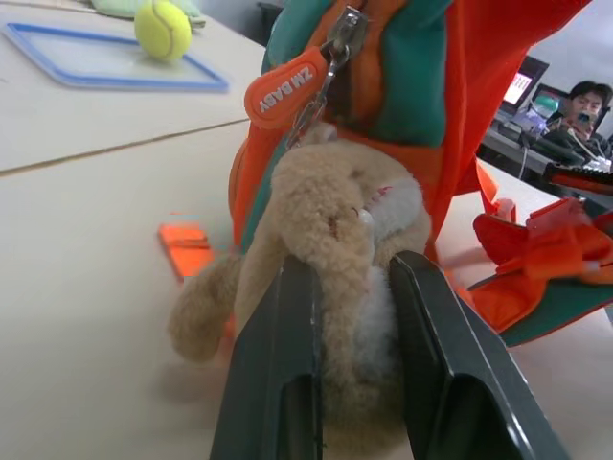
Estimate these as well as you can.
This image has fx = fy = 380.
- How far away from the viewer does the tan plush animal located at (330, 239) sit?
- 0.082 m
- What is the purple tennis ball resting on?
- The tennis ball is yellow-green, not purple, and it rests on a flat white item with a blue rim.
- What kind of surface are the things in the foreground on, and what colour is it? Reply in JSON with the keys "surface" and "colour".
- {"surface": "table", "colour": "white"}
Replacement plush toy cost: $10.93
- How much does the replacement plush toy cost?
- The replacement plush toy costs $10.93.
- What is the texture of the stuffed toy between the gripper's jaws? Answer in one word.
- Fuzzy
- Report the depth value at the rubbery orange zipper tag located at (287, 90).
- 0.102 m
